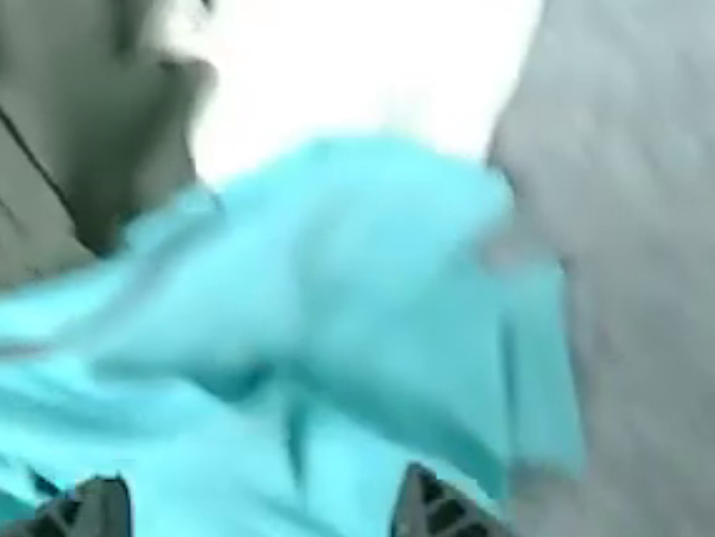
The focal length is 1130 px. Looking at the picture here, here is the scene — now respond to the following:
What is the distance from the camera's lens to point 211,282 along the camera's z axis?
23.5cm

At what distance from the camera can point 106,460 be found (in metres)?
0.22

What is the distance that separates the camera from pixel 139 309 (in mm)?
225

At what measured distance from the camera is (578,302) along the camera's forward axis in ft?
1.06

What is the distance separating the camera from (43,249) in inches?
9.66

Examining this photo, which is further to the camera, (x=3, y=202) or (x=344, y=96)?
(x=344, y=96)

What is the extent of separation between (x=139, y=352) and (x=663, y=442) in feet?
0.51

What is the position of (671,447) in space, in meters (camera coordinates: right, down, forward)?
(0.083, 0.049, 0.319)

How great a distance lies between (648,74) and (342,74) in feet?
0.30

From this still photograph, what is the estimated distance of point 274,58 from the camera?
30.6 centimetres

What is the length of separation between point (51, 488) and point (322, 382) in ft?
0.28

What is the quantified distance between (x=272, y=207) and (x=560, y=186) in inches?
4.53

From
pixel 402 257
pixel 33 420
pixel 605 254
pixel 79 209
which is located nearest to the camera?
pixel 33 420

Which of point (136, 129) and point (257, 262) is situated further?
point (136, 129)

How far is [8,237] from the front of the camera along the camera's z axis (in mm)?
245

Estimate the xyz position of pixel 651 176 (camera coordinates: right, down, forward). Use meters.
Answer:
(0.081, -0.025, 0.335)

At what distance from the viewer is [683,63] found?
344 millimetres
